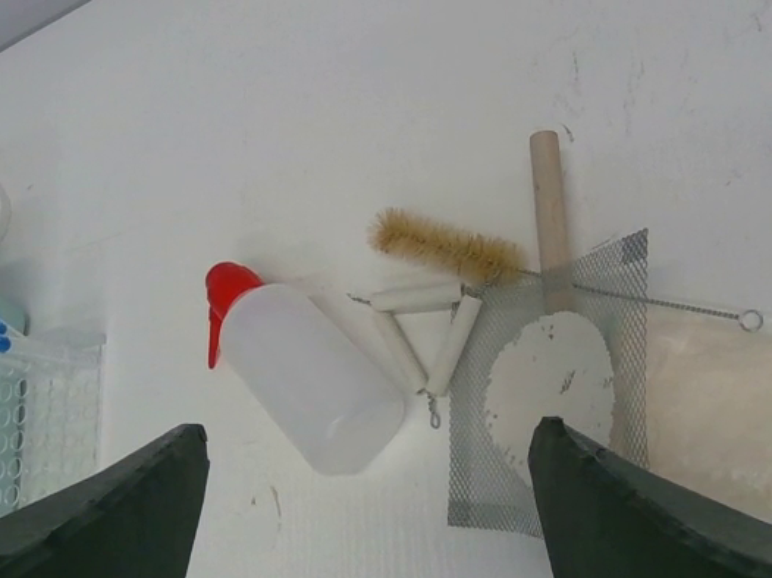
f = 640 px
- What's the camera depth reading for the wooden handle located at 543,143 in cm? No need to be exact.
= 32
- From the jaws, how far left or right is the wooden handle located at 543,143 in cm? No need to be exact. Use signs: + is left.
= -9
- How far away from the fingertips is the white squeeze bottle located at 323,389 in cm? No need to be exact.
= 17
